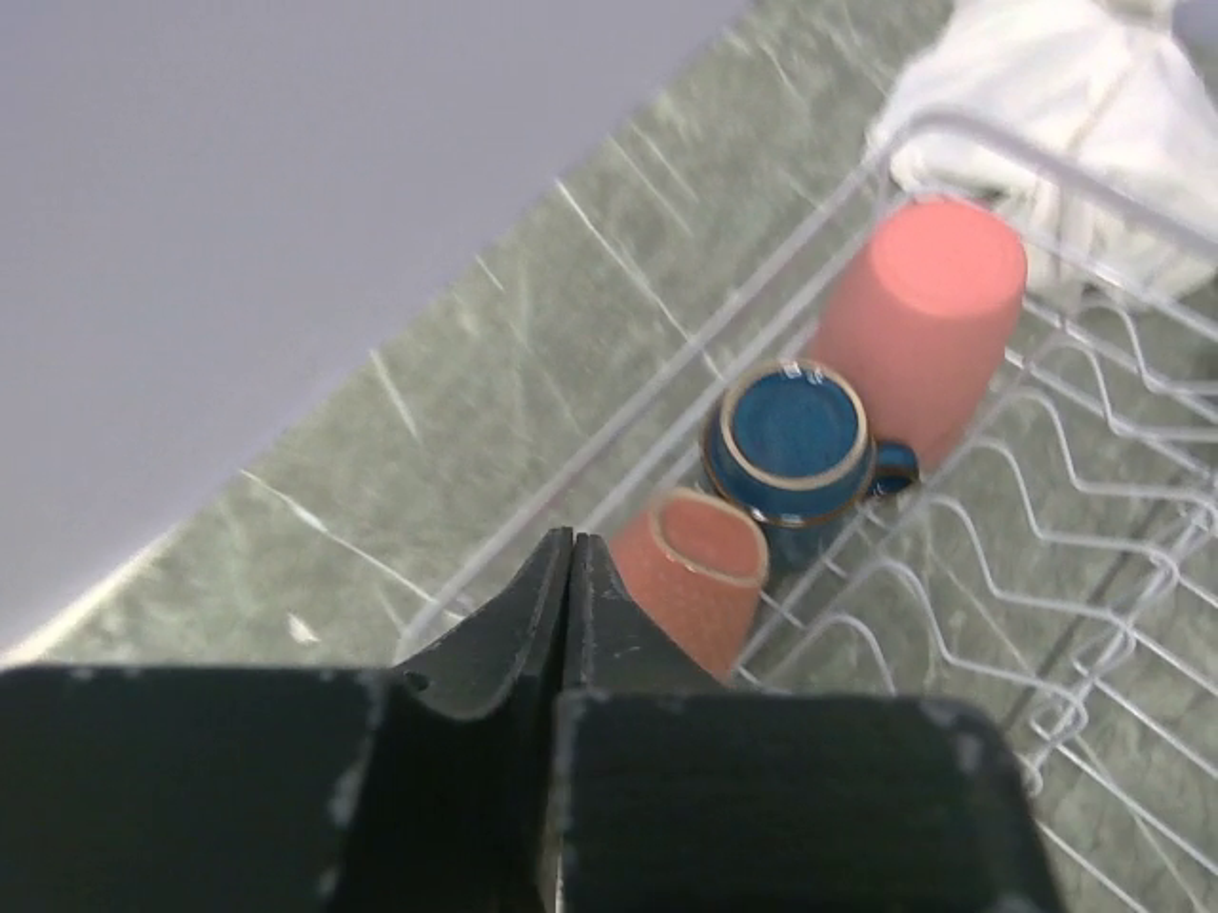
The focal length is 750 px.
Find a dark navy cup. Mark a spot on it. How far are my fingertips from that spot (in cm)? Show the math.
Where the fingertips would meet: pixel (576, 550), depth ≈ 14.9 cm
Dark navy cup: pixel (792, 455), depth ≈ 25.7 cm
Forward = object depth - fingertip depth = 25.7 - 14.9 = 10.8 cm
Right of the fingertips ≈ 7.0 cm
Down from the fingertips ≈ -2.0 cm
Total distance = sqrt(forward^2 + right^2 + down^2) = sqrt(10.8^2 + 7.0^2 + (-2.0)^2) = 13.0 cm
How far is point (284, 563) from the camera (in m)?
0.366
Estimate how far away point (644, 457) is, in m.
0.371
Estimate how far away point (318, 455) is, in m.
0.387
